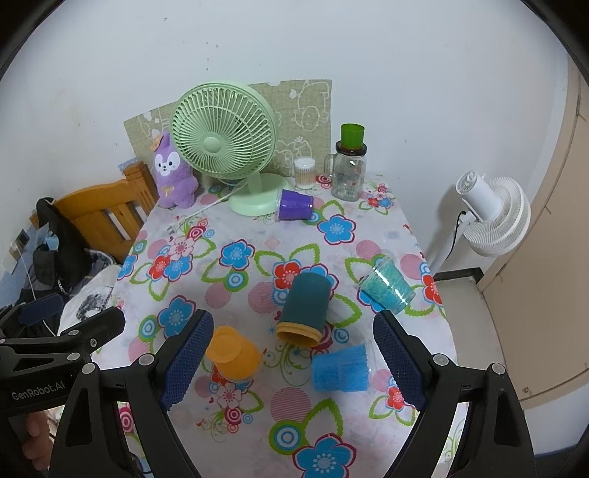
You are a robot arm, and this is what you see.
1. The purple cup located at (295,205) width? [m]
approx. 0.072 meters
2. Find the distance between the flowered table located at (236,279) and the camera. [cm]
approx. 42.0 centimeters
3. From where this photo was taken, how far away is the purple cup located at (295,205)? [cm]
approx. 47.4 centimeters
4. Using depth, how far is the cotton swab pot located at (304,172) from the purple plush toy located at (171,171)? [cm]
approx. 35.6 centimeters
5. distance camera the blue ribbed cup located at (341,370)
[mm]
approx. 248 millimeters
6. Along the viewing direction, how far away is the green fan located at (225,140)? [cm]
approx. 34.7 centimeters
